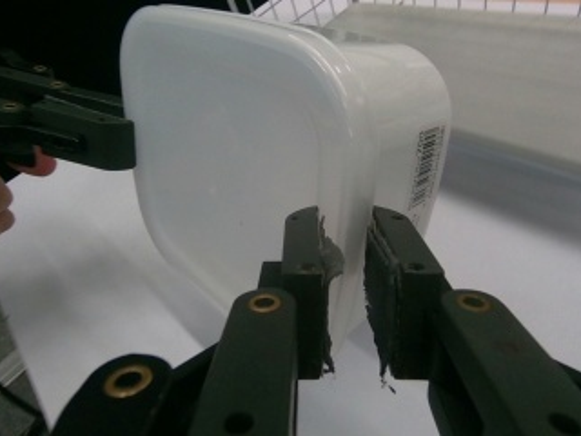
(1) Could you estimate how far the spot at pixel (576, 26) is from the camera?
Solution: 28.6 cm
(2) What's the distance between the spot at pixel (576, 26) and the spot at pixel (540, 113)?
Solution: 10.7 cm
(3) Tell me how far into the scene the spot at pixel (324, 77) sits, measured from the camera.
Solution: 9.2 cm
(4) Along the camera's optical axis, how much farther is the spot at pixel (540, 113) than the spot at pixel (498, 331)?
Solution: 18.2 cm
(5) Along the viewing direction, how far away is the spot at pixel (17, 264)?
Solution: 34.5 cm
